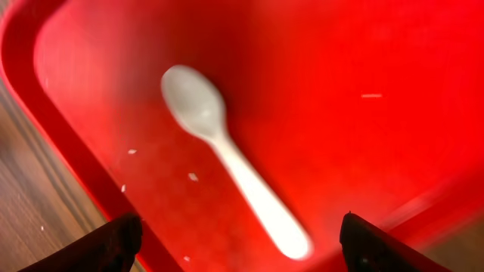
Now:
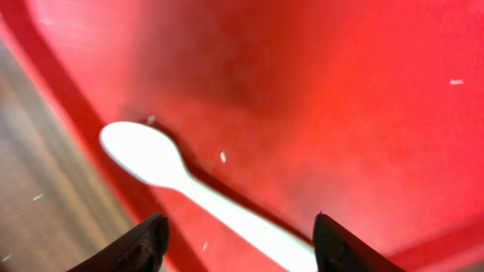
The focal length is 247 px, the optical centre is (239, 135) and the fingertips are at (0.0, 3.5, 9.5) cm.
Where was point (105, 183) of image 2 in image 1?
[96, 209]
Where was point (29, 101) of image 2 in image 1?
[33, 144]
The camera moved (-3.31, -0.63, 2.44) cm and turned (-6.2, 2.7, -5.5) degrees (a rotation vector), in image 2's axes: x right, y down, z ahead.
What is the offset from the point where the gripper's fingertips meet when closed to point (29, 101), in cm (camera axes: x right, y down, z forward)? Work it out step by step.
Same point in image 1: (33, 144)
Lens distortion: small, but the parallax is too slight for a reliable depth
Estimated depth ≈ 16.4 cm
Right of the camera ≈ -14.2 cm
Down from the camera ≈ -2.3 cm
From the fingertips = (right, down, depth) − fingertips = (-14.2, -2.3, 16.4) − (0.0, 3.5, 9.5) = (-14.2, -5.8, 6.9) cm
If I closed now, would that point be between the fingertips? no
